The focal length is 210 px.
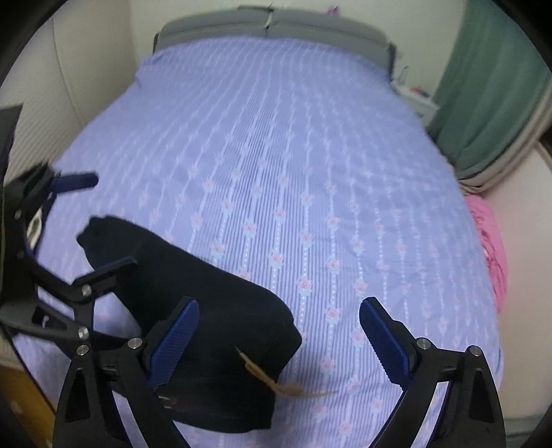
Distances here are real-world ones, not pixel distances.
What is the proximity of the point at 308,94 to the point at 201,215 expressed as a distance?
647 mm

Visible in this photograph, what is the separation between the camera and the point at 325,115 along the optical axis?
60.8 cm

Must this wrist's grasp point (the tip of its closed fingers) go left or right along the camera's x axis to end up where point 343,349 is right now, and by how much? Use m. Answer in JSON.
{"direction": "right", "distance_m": 0.108}

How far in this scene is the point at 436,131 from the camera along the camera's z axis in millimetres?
1270

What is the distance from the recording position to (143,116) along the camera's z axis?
0.57 meters

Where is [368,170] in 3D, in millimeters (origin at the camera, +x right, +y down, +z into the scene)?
(240, -176, 497)

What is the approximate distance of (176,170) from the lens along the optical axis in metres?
0.44

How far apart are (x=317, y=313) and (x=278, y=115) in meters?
0.56

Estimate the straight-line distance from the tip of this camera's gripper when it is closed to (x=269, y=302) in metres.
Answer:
0.19

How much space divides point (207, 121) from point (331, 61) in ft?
3.11

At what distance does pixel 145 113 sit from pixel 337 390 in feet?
3.25

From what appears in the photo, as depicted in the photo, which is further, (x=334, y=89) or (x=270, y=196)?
(x=334, y=89)

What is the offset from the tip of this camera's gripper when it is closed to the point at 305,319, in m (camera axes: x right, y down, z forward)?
(0.044, 0.093, 0.190)

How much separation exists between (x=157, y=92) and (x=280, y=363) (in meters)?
1.09

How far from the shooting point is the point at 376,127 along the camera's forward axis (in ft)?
2.04

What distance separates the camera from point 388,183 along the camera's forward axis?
48.2 cm

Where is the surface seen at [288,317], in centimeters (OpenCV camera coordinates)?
(1.7, 12.1, 30.6)

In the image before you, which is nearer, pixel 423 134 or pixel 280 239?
pixel 280 239

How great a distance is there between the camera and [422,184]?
1.648 feet

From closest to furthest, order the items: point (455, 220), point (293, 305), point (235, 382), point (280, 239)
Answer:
point (235, 382), point (293, 305), point (280, 239), point (455, 220)

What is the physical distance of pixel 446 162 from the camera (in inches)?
23.91

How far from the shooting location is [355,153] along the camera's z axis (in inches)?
20.58

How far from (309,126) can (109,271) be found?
60.7 cm

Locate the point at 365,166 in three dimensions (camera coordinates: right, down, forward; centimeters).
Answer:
(23.4, -18.7, 50.1)

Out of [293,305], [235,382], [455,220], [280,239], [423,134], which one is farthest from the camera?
[423,134]

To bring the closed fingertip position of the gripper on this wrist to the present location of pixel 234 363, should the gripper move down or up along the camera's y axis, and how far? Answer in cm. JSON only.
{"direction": "down", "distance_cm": 13.9}
